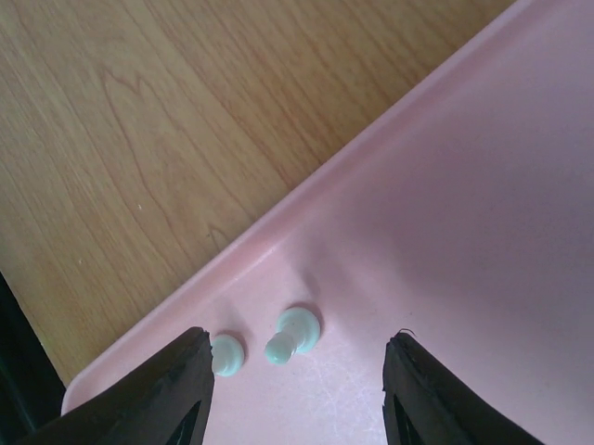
Please report the up or down distance, in the wrist camera image, between the gripper's pointing line and the pink tray seen at (446, 226). Report lengths in cm. Round it.
Answer:
2 centimetres up
gripper to the pink tray seen at (446, 226): go left or go right?
Answer:
right
depth from camera for the white pawn seen at (298, 324)
Report lengths in cm. Round it.
Answer:
12 centimetres
